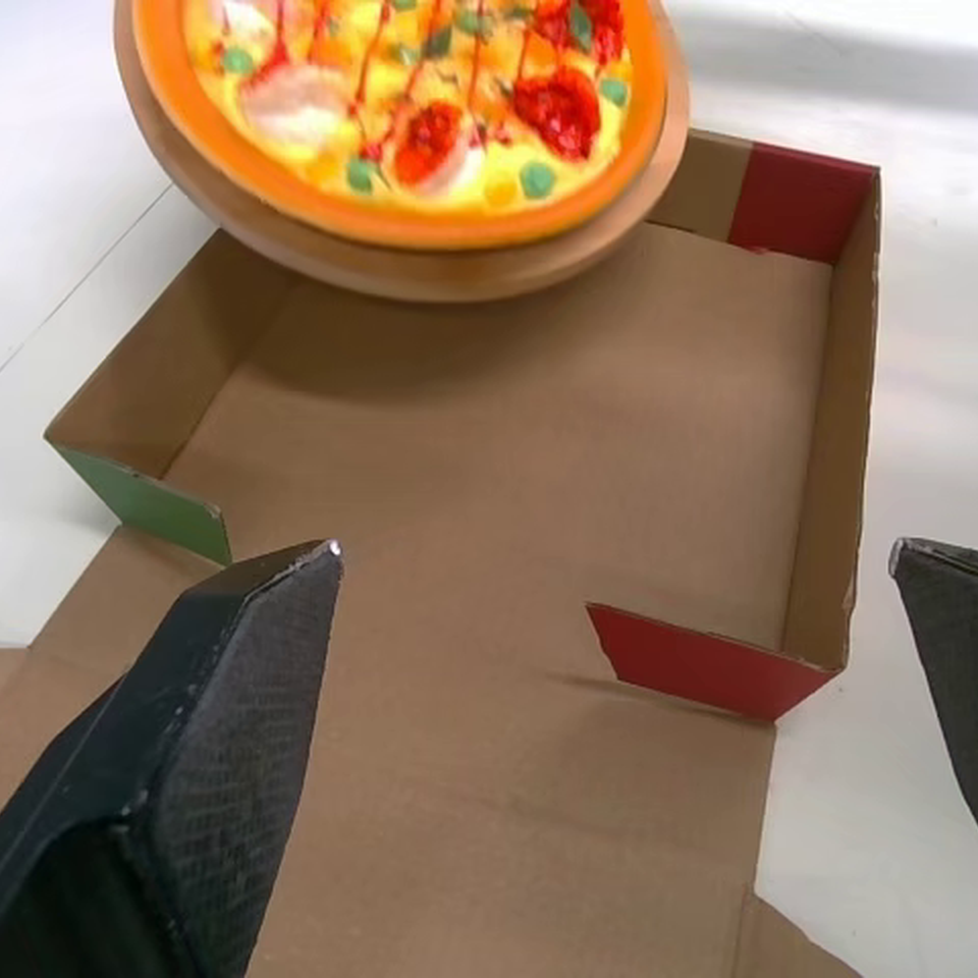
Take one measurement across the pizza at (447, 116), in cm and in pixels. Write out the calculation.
Physical span ≈ 12.6 cm
Edges: (221, 116), (630, 116)
Span in pixels = 630 − 221 = 409 px
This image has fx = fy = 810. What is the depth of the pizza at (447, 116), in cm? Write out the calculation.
Depth = focal length × physical span ÷ span in pixels = 810 × 12.6 ÷ 409 = 25.0 cm
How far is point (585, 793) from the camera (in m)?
0.21
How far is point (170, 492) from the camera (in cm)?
21.2
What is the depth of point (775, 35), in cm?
45.1
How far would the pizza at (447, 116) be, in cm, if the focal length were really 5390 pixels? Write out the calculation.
Depth = focal length × physical span ÷ span in pixels = 5390 × 12.6 ÷ 409 = 166.0 cm
